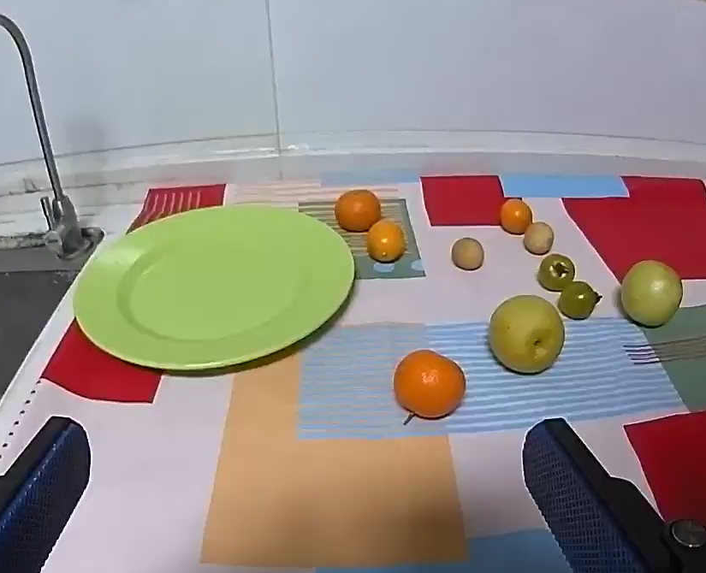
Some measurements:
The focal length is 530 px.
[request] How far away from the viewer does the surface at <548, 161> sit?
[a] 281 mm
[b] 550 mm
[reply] b
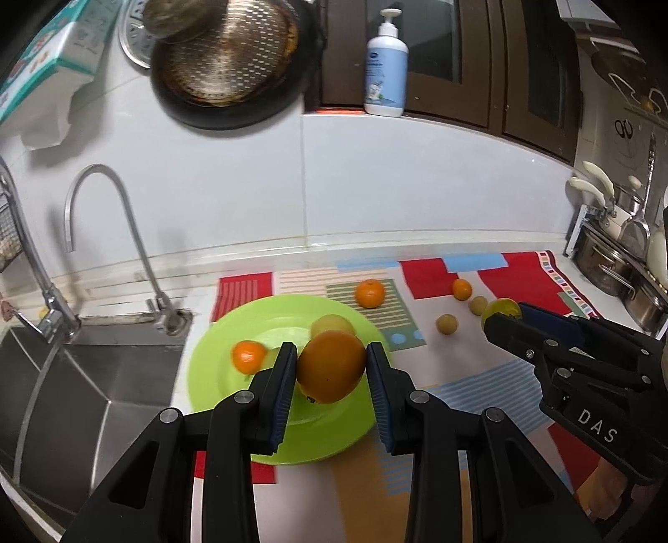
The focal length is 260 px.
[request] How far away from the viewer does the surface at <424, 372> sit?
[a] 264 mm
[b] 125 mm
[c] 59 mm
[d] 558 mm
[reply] a
